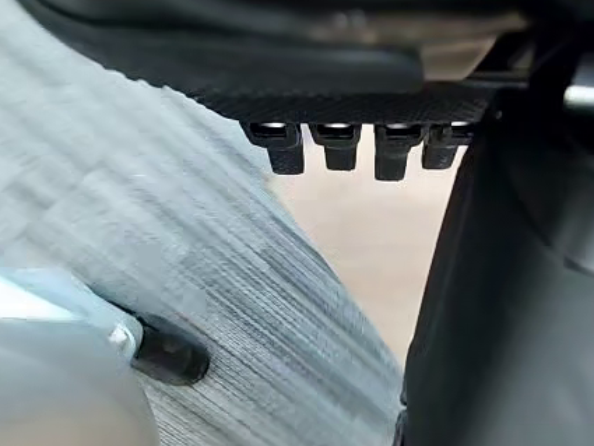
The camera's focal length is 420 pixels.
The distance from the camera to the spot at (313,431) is 0.611 metres.
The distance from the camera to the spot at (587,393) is 0.048 metres.
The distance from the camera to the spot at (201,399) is 0.578 metres.
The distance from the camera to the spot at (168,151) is 0.613 metres.
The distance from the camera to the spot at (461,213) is 0.056 metres.
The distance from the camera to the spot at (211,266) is 0.606 metres.
